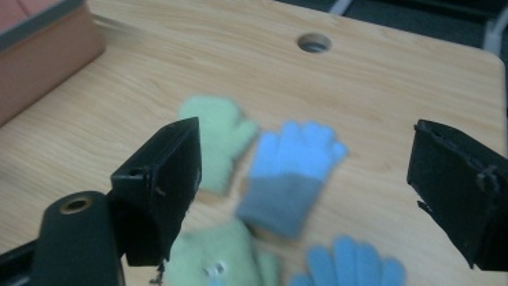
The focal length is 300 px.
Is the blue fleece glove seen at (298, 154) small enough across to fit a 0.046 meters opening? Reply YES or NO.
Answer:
NO.
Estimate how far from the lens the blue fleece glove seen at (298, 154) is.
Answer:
Roughly 0.295 meters from the viewpoint.
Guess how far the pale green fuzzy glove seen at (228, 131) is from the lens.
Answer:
0.304 meters.
